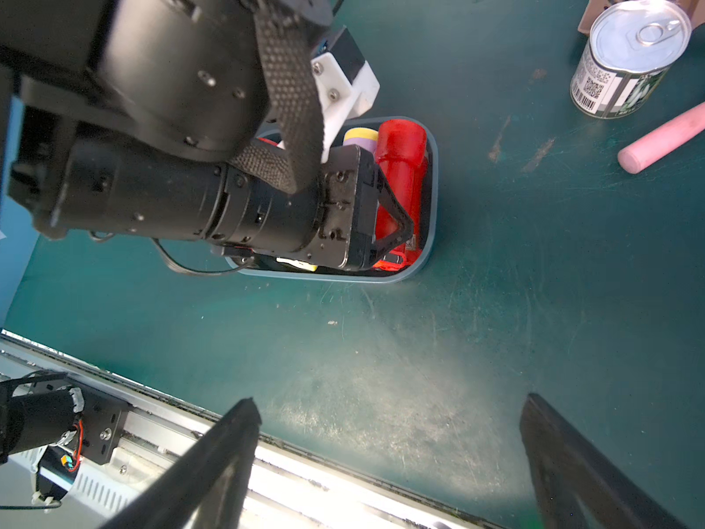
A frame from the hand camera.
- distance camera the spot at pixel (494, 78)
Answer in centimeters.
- ~33.8cm
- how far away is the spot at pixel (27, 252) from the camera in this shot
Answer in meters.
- ~0.588m
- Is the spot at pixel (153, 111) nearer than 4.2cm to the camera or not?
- No
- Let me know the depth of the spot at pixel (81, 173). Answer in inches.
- ~4.4in
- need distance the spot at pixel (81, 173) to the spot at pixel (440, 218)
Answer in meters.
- ~0.294m
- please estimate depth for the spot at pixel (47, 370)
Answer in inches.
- ~18.9in
